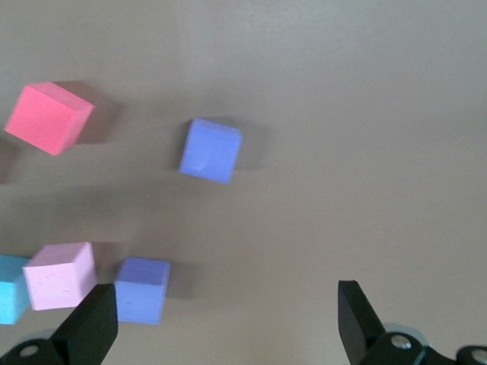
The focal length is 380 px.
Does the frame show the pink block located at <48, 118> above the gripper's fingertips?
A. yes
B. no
A

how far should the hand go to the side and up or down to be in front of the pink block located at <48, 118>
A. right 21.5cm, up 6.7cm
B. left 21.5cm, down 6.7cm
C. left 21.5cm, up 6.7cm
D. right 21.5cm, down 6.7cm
C

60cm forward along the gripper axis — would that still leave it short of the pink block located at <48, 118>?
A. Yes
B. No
B

